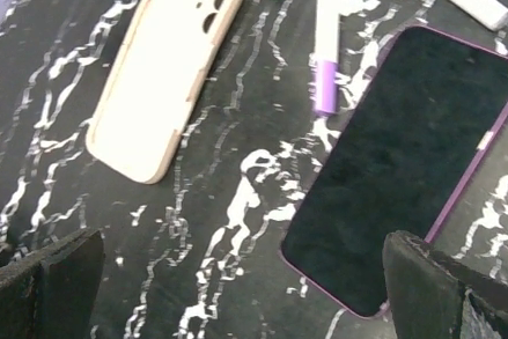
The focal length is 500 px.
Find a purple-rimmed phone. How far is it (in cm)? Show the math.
Location: (406, 170)
Edge pixels: (329, 294), (468, 43)
Size in pixels = √((468 - 329)² + (294 - 43)²) = 287 px
Actual size ≈ 14.5 cm
Distance from the camera = focal length × actual size / size in pixels = 500 × 14.5 / 287 = 25.3 cm
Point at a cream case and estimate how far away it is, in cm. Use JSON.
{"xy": [162, 66], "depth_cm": 35.0}
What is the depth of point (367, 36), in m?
0.28
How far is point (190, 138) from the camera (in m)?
0.34
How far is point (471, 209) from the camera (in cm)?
24.4
